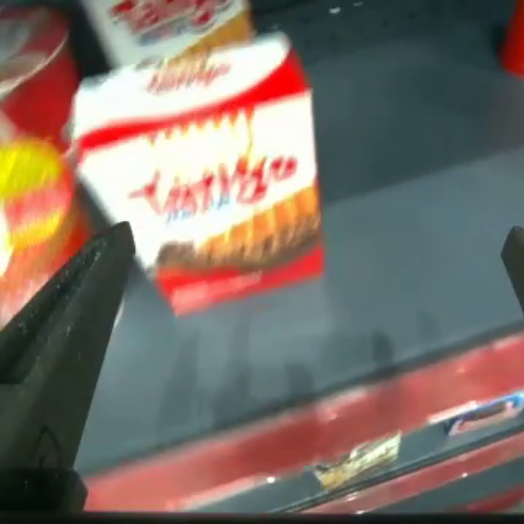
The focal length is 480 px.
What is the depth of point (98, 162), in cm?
19.2
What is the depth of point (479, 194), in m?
0.330
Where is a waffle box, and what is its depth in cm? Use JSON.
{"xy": [195, 125], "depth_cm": 19.2}
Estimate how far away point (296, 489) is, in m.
0.601
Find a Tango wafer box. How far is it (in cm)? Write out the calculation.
Pixel: (153, 31)
Edge pixels: (96, 33), (252, 33)
Apparent span = 252 - 96 = 156 px
Real span: about 10.5 cm
Depth = focal length * real span / apparent span = 480 * 10.5 / 156 = 32.3 cm
